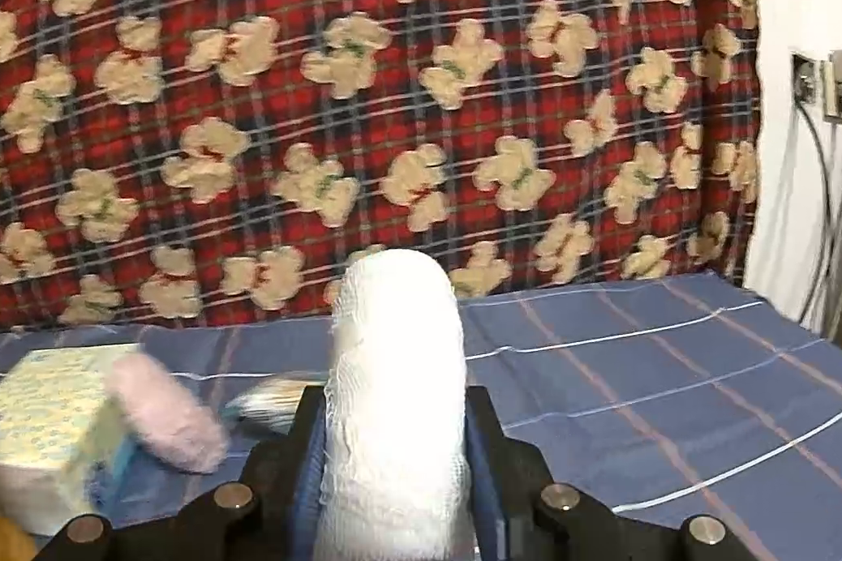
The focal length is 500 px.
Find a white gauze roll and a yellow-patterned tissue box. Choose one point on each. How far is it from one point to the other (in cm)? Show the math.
White gauze roll: at (396, 480), depth ≈ 9.5 cm
Yellow-patterned tissue box: at (45, 447), depth ≈ 18.2 cm
Difference in the image plane ≈ 16.8 cm
Depth difference = 18.2 - 9.5 = 8.7 cm
Distance = sqrt(difference in the image plane^2 + depth difference^2) = sqrt(16.8^2 + 8.7^2) = 18.9 cm
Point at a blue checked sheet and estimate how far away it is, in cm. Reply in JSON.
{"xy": [676, 400], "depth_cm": 29.8}
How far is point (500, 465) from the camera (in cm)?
8.8
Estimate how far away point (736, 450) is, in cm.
23.6
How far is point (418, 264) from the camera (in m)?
0.129
